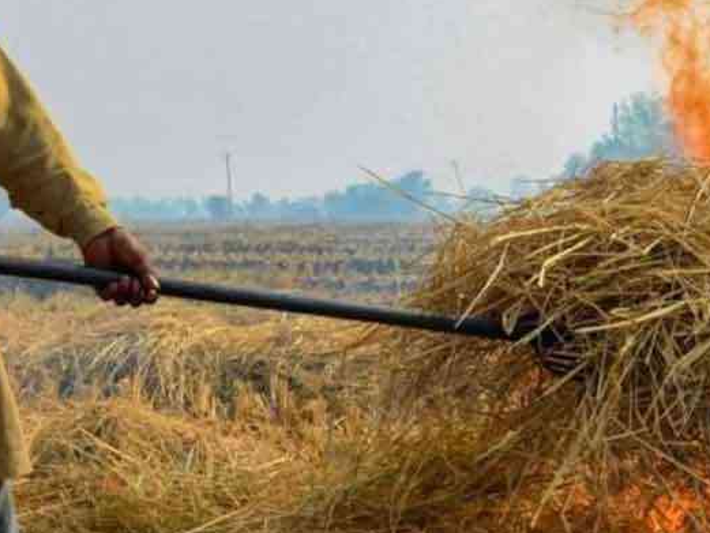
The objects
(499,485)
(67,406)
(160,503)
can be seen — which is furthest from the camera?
(67,406)

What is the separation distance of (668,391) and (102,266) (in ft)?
5.10

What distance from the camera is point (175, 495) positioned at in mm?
5122

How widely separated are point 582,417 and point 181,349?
4.55 m

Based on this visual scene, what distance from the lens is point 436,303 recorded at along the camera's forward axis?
3962mm

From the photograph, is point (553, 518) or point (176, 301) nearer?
point (553, 518)

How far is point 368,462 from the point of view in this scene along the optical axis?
4376 mm

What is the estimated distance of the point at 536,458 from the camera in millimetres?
3798

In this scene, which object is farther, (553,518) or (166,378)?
(166,378)

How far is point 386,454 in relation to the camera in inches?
172

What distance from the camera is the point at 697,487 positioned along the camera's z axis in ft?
11.6

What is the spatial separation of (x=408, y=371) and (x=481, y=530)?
56 centimetres

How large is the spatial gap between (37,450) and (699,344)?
3.32 metres

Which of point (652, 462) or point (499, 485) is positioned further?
point (499, 485)

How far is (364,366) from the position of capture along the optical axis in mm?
4776

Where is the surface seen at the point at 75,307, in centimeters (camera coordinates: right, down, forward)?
(-285, 41, 1380)

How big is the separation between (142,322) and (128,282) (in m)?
5.23

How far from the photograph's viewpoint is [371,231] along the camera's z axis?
3811 centimetres

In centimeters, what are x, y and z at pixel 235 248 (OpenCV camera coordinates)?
(-295, -46, 3288)

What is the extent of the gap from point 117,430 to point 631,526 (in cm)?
270

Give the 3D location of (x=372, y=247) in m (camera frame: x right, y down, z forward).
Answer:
(0.43, -0.45, 30.27)

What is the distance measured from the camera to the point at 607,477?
347cm

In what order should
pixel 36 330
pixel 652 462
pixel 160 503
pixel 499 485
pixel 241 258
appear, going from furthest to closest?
pixel 241 258 → pixel 36 330 → pixel 160 503 → pixel 499 485 → pixel 652 462
